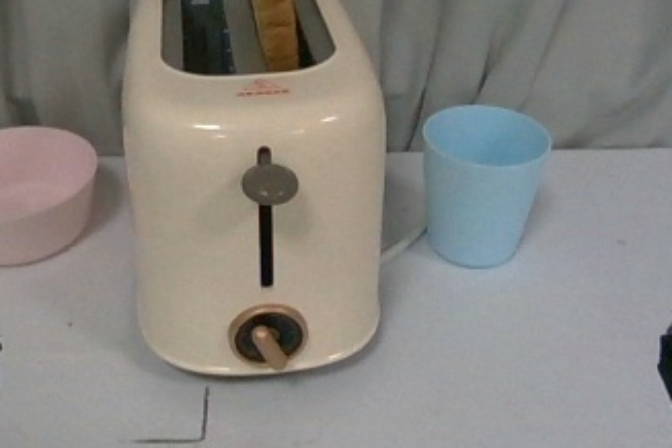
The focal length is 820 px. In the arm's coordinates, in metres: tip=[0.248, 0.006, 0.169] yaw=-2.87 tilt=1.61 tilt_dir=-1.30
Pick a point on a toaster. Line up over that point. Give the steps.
Toaster: at (255, 167)
Where the gripper would land: below the picture
Gap right in the picture ≈ -0.001 m
Gap up in the picture ≈ 0.234 m
Picture right, in the arm's axes = (cos(yaw), sin(yaw)) = (cos(-2.87), sin(-2.87)) = (-0.963, -0.268)
Picture up, in the arm's axes = (-sin(yaw), cos(yaw)) = (0.268, -0.963)
Move = gap right · picture right + gap up · picture up = -0.001 · (-0.963, -0.268) + 0.234 · (0.268, -0.963) = (0.064, -0.225) m
Target = tip + move = (0.248, 0.006) + (0.064, -0.225) = (0.312, -0.219) m
Distance to move = √(0.064² + (-0.225)²) = 0.234 m
Lined up already (within 0.02 m)? 0.234 ≥ 0.02, so no
